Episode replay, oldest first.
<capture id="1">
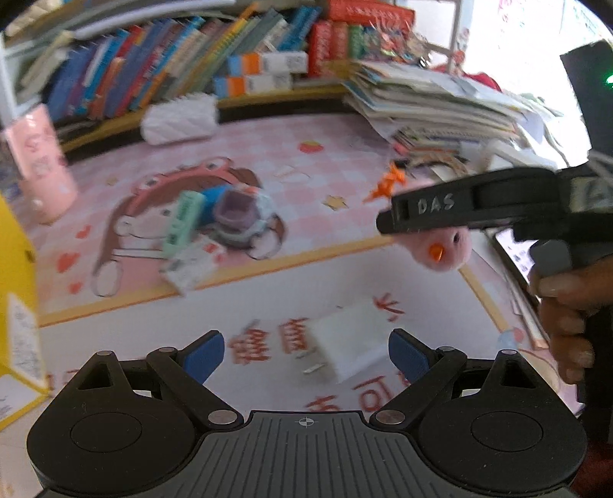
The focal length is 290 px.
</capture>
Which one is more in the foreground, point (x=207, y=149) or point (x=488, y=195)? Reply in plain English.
Of point (x=207, y=149) and point (x=488, y=195), nearest the camera position is point (x=488, y=195).
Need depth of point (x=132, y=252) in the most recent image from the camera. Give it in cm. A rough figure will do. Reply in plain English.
Point (x=132, y=252) in the most recent image is at a depth of 25 cm.
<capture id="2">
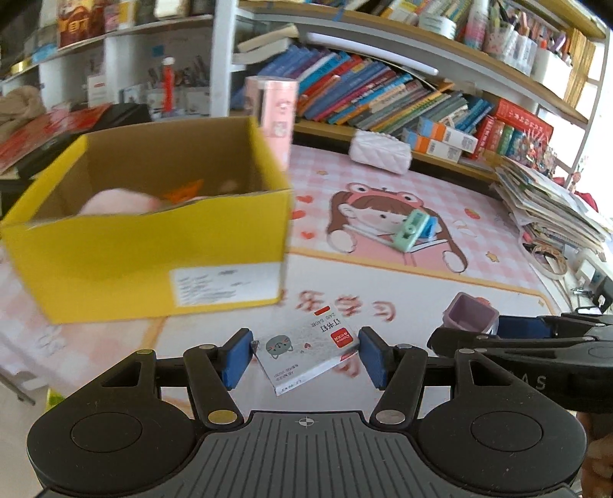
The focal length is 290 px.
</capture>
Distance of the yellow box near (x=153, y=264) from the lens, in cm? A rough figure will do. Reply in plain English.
Along the camera's viewing axis, the yellow box near (x=153, y=264) is 19 cm out.
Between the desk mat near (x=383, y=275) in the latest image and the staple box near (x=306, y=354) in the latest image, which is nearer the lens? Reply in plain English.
Checking the staple box near (x=306, y=354) in the latest image against the desk mat near (x=383, y=275) in the latest image, the one with less depth is the staple box.
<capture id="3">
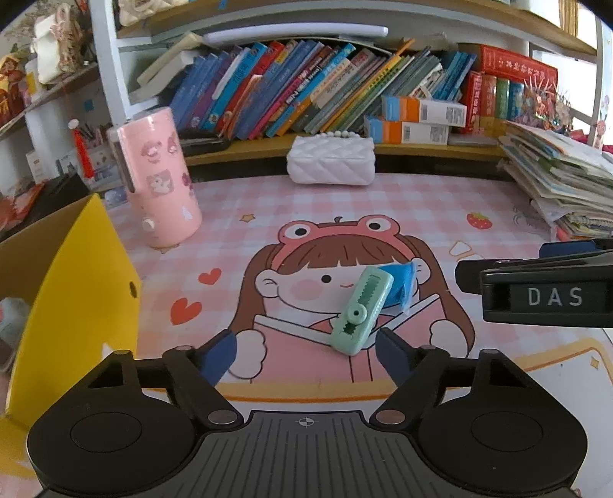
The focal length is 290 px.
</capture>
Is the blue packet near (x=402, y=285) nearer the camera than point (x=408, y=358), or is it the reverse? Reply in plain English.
From the camera's viewpoint, the closer of the blue packet near (x=402, y=285) and point (x=408, y=358) is point (x=408, y=358).
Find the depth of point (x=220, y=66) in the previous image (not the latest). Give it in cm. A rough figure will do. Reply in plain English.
Point (x=220, y=66) in the previous image (not the latest) is at a depth of 49 cm.
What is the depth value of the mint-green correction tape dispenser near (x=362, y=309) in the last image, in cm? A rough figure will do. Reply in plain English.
The camera's distance to the mint-green correction tape dispenser near (x=362, y=309) in the last image comes out to 20 cm.
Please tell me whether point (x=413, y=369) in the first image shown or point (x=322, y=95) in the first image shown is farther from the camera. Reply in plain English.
Between point (x=413, y=369) in the first image shown and point (x=322, y=95) in the first image shown, the object deeper in the scene is point (x=322, y=95) in the first image shown.
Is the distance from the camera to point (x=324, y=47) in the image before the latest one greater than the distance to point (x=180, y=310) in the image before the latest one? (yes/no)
Yes
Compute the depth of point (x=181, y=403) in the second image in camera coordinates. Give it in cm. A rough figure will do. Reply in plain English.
In camera coordinates, point (x=181, y=403) in the second image has a depth of 18 cm.
